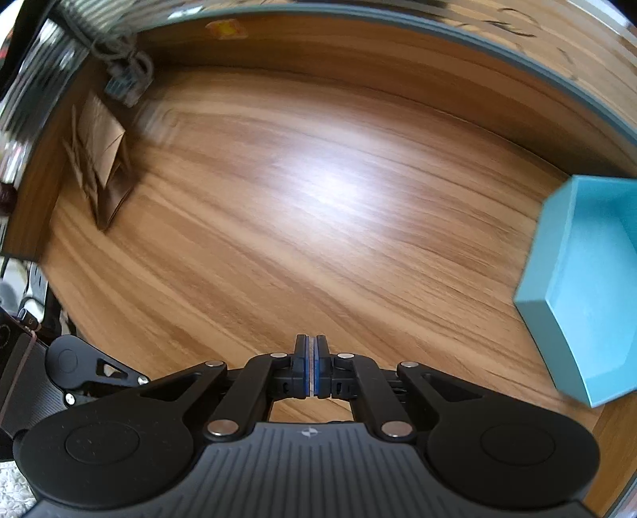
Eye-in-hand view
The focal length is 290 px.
Estimate the distance between the camera and pixel (x=225, y=467). (in cm) No need to be exact. -> 5
Tell me the distance between the camera and pixel (x=270, y=242). (in cm) No need to be exact. -> 38
Any idea how far pixel (x=270, y=242) is from pixel (x=546, y=147)? (in cm) No need to be exact. -> 40
